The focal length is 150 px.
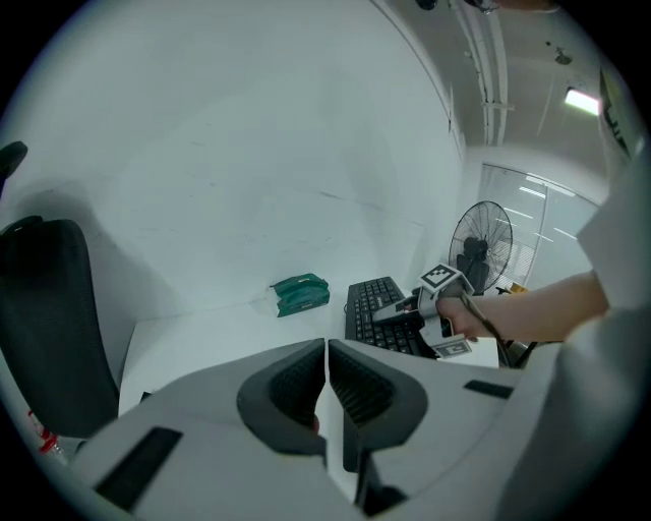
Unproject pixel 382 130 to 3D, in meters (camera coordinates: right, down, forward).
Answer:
(0.213, -0.482, 0.451)

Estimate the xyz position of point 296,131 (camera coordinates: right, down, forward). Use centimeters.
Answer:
(-6.9, -30.4, 29.8)

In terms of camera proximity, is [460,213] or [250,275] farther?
[460,213]

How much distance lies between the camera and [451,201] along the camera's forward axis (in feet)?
4.566

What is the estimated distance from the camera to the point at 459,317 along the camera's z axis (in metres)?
0.204

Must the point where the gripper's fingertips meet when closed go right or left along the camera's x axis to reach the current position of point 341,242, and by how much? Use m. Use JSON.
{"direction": "right", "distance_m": 0.047}

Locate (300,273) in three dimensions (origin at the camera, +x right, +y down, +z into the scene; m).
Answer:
(-0.077, 0.040, 0.467)

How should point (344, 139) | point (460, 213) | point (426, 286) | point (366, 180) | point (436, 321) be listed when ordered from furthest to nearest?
point (460, 213) > point (366, 180) > point (344, 139) > point (426, 286) > point (436, 321)

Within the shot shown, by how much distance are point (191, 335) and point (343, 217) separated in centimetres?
52.5

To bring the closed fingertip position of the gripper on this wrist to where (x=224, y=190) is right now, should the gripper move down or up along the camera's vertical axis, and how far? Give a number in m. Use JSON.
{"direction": "up", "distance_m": 0.194}

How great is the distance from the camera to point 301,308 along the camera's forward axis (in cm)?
39.3

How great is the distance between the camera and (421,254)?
47.70 inches

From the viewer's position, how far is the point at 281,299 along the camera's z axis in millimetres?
364

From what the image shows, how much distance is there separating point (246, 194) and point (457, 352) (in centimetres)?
50.4

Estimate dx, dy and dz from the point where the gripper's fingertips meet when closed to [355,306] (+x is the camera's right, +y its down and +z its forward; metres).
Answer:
(0.068, 0.066, 0.269)

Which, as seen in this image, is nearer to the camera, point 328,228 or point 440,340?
point 440,340

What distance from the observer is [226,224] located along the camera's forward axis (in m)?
0.290

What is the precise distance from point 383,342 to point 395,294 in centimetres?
14.0

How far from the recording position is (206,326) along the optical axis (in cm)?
29.2

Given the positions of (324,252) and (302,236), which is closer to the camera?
(302,236)

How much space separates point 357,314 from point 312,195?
327mm

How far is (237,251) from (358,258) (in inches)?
18.00

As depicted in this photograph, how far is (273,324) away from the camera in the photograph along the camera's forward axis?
0.350 m

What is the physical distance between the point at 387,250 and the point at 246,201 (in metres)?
0.682

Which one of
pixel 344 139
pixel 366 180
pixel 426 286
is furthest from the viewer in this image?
pixel 366 180

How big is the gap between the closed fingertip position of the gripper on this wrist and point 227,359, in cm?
28.4

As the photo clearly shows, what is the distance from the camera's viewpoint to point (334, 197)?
0.439m
